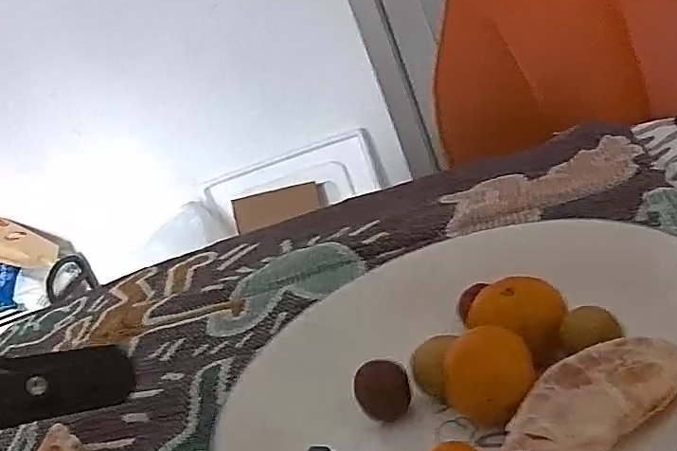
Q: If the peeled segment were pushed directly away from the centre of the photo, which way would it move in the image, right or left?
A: right
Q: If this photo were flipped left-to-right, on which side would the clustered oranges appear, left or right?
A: left
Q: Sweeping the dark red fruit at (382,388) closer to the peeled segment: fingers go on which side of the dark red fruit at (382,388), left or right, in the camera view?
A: left
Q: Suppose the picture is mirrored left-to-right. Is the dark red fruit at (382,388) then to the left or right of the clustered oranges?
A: right
